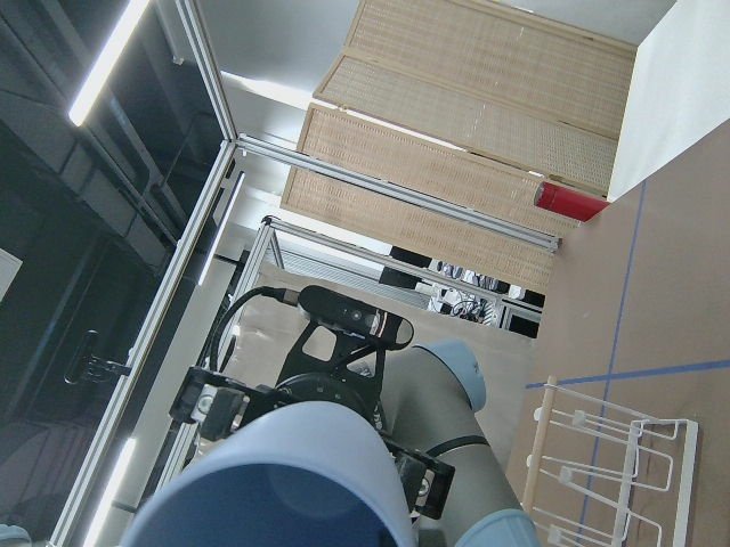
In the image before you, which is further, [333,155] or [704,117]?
[333,155]

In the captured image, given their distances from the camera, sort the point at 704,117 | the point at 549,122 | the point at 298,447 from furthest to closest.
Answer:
the point at 549,122
the point at 704,117
the point at 298,447

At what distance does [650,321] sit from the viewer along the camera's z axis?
0.855 meters

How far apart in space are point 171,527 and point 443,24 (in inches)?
91.05

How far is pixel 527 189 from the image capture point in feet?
6.153

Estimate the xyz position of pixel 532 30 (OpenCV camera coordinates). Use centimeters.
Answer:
(69.2, -100.4, 218.1)

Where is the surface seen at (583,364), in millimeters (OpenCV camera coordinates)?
(436, 185, 1051)

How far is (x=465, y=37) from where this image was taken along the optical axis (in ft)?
7.039

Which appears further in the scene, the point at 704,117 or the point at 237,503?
the point at 704,117

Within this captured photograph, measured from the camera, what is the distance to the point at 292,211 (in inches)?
75.02

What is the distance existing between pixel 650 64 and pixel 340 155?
997mm

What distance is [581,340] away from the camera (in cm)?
109.1

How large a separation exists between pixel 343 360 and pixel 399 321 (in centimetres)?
4.9

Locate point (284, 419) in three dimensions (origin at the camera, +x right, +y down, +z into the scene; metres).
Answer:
(-0.026, 0.047, 0.167)

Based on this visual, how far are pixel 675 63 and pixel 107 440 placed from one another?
5.213 feet

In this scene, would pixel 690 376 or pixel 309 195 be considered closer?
pixel 690 376

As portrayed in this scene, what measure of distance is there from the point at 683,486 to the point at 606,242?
586 mm

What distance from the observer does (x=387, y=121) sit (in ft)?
6.540

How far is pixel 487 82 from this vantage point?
207.9 cm

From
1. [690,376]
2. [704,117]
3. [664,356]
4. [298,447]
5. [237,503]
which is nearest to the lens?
[298,447]

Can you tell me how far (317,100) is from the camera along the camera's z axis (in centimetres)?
197.3

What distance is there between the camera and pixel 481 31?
2.161 metres

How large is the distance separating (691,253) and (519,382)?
1.094m
